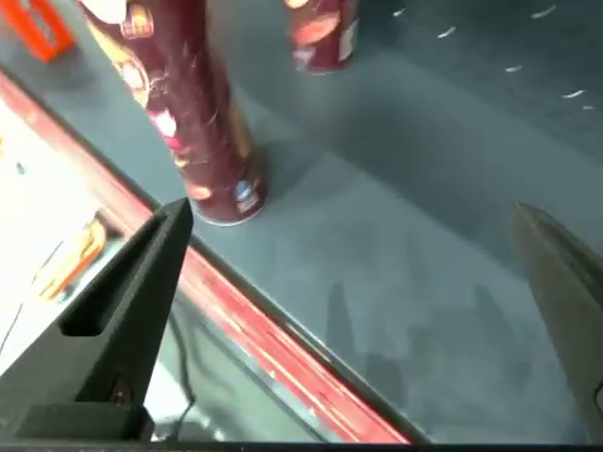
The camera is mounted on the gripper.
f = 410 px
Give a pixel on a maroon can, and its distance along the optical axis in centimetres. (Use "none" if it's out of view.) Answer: x=323, y=32, 38 cm
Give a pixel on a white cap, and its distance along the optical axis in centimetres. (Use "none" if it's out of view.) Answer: none
